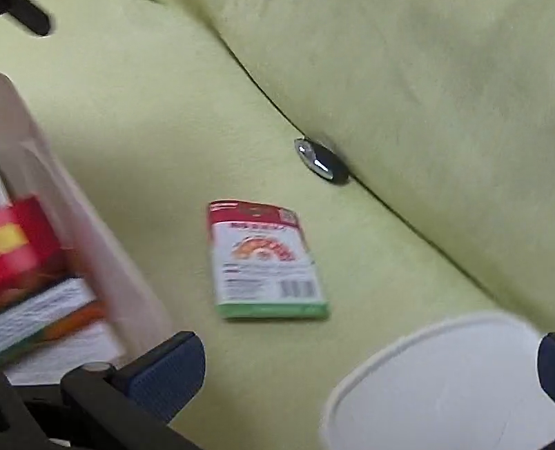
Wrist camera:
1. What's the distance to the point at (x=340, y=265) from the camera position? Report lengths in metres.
0.42 metres
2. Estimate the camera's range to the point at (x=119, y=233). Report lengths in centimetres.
39 centimetres
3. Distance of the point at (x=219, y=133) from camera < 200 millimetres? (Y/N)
N
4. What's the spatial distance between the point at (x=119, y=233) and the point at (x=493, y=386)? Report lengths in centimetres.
31 centimetres
